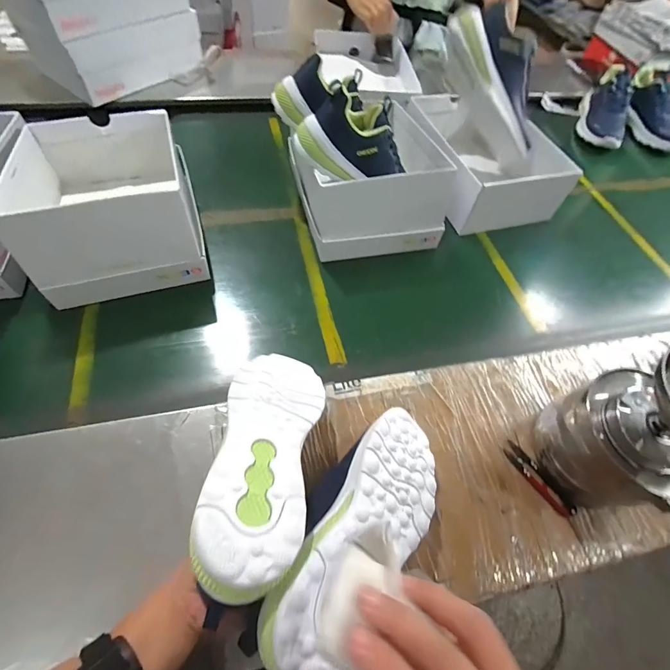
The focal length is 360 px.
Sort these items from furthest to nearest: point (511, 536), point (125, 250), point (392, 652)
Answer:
point (125, 250), point (511, 536), point (392, 652)

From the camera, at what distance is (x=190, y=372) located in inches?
20.26

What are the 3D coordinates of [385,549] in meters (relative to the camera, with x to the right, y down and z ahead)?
(0.032, 0.137, 0.229)

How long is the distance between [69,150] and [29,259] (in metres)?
0.297

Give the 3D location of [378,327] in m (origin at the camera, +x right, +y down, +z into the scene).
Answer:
(0.070, -0.012, 0.572)

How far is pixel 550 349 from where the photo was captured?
56.7cm

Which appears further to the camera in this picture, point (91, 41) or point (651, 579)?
point (651, 579)

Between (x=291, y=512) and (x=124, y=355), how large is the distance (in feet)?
1.185

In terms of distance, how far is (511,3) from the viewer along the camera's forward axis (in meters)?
0.601

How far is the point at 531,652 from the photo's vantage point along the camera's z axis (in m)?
0.961

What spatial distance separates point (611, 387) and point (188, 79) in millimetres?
1093

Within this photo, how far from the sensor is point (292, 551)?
0.868 feet

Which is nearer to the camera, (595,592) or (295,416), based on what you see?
(295,416)

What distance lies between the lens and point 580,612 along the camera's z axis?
1003mm

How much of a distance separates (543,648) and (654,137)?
4.671 ft

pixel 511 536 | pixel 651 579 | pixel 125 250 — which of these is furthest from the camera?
pixel 651 579

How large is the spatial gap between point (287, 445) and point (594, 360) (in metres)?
0.498

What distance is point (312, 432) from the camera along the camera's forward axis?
454 mm

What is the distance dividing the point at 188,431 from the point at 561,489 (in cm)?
45.8

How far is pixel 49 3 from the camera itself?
0.654 m

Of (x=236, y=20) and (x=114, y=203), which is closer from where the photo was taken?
(x=114, y=203)

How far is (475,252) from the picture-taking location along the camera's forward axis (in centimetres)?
69.5

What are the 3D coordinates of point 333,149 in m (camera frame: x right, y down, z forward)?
(-0.002, -0.283, 0.549)
